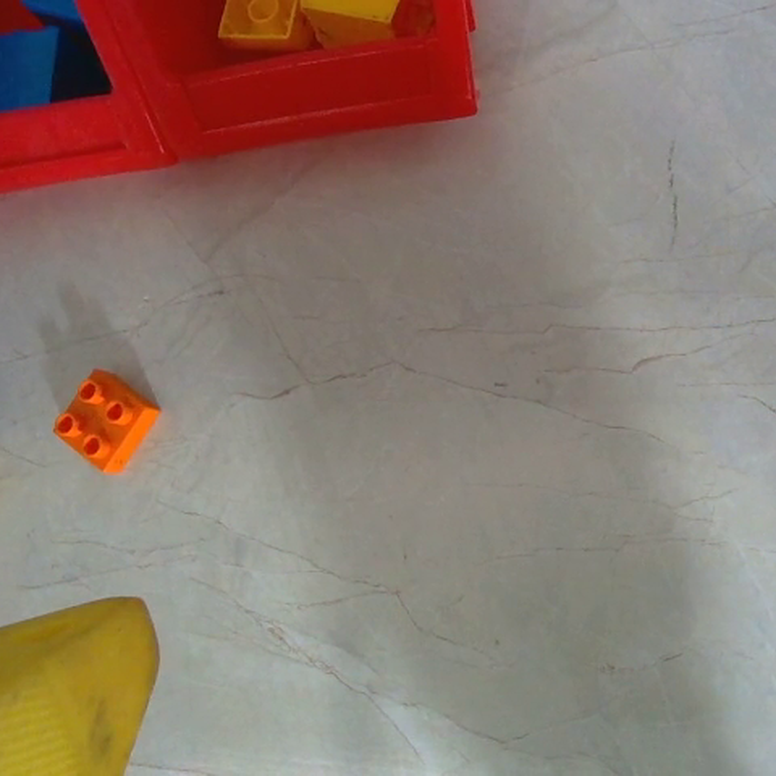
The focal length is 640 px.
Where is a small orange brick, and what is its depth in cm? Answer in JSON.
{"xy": [107, 419], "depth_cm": 25.0}
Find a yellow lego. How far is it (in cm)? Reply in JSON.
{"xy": [265, 28], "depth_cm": 25.8}
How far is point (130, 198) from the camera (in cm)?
28.4
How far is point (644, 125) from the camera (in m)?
0.25
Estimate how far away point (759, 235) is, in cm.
23.3
